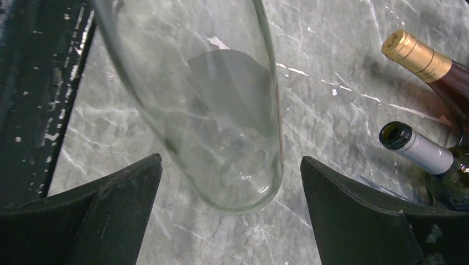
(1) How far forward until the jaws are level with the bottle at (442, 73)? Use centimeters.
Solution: 12.2
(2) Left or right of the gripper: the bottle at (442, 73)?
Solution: right
